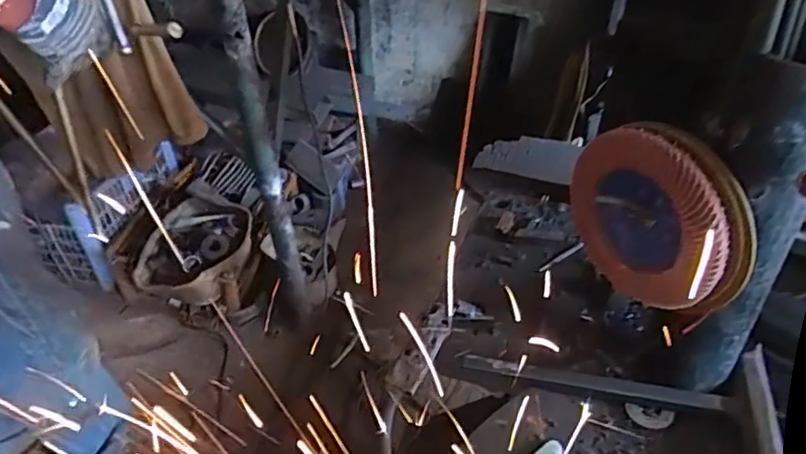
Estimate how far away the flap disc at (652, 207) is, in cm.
32.2
